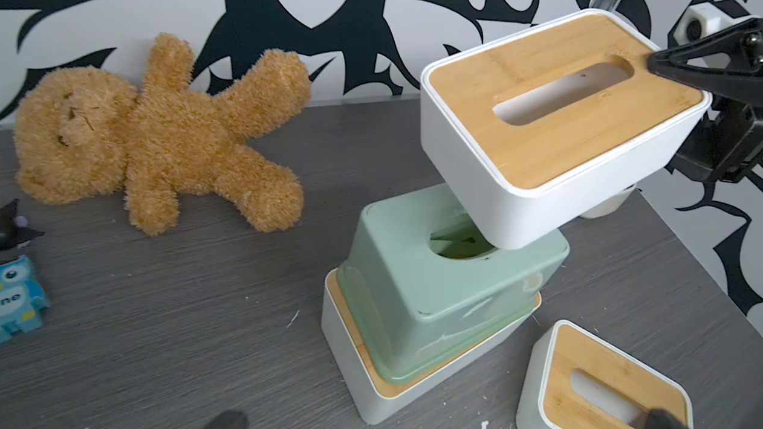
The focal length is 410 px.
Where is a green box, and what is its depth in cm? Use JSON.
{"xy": [434, 289], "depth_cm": 30.2}
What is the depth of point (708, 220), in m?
0.774
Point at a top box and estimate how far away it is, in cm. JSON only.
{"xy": [551, 121], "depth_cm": 25.5}
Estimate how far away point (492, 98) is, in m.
0.262
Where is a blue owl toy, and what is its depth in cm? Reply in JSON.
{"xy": [3, 292], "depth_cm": 37.3}
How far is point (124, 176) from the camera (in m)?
0.455
